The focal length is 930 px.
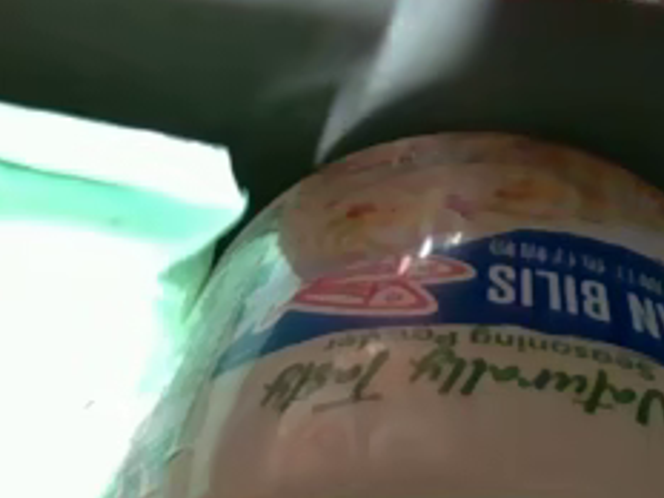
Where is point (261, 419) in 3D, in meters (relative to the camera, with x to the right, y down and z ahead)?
(-0.005, 0.012, 0.067)

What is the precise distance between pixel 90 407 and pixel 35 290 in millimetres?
15

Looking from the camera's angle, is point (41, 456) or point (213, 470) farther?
point (41, 456)

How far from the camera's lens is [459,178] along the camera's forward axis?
0.090 metres

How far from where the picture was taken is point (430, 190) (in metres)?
0.089

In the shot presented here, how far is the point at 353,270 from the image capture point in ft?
0.261

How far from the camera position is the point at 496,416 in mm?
61

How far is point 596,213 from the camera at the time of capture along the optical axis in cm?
8.5

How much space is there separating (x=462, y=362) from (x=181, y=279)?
0.040 metres

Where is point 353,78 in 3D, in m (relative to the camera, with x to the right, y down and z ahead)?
(0.003, -0.019, 0.105)

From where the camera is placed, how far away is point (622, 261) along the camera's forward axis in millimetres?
78

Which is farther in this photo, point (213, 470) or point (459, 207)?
point (459, 207)

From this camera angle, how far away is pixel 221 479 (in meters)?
0.063

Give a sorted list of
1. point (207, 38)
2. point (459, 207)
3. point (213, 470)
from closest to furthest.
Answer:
point (213, 470) < point (459, 207) < point (207, 38)

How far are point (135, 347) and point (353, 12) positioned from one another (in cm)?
4.3

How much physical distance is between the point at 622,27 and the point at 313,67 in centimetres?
3.4

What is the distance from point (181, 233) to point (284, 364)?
3.1cm

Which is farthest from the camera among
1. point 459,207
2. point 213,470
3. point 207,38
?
point 207,38

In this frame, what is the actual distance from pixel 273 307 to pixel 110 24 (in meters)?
0.048

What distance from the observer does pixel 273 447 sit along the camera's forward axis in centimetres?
6.3

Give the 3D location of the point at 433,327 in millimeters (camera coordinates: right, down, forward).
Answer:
(8, 6, 69)

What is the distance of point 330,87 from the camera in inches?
4.18
